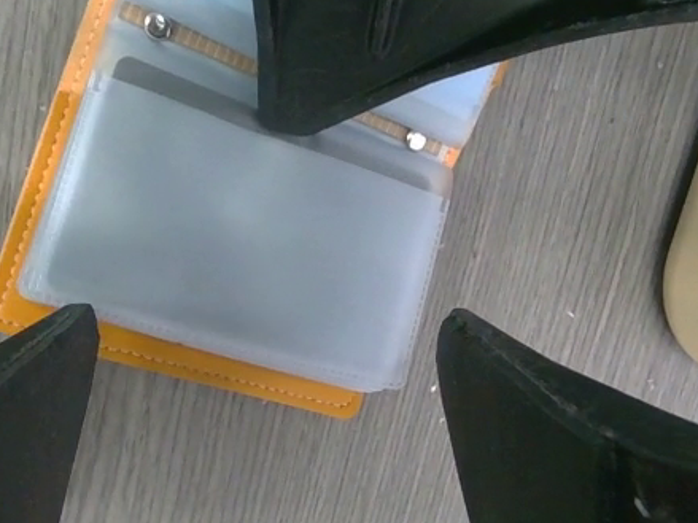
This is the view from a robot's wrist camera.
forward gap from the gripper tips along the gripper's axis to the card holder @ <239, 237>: 2 cm
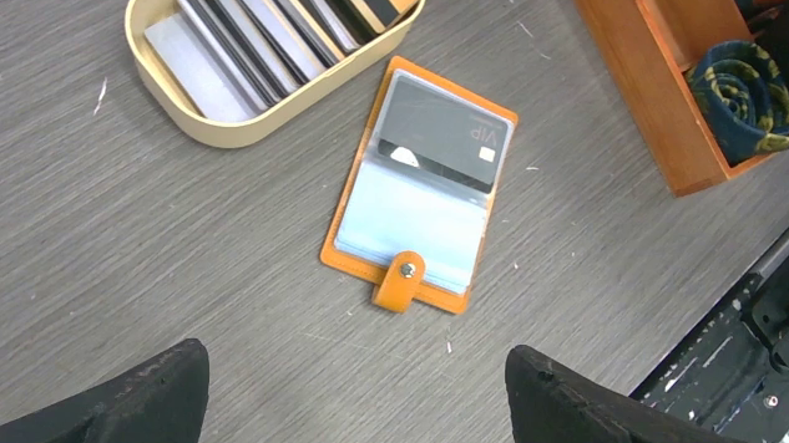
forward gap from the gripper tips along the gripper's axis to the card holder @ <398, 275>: 14 cm
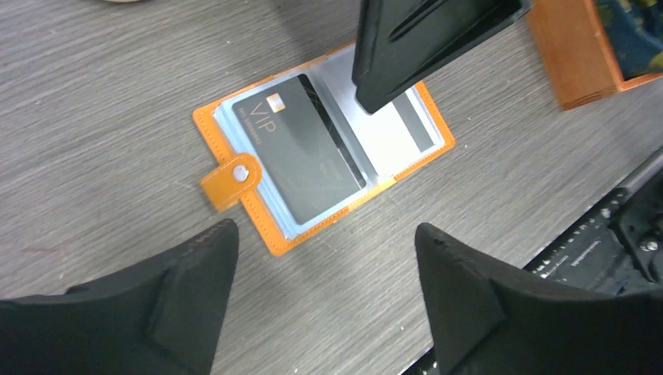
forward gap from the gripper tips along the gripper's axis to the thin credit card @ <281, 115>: 9 cm
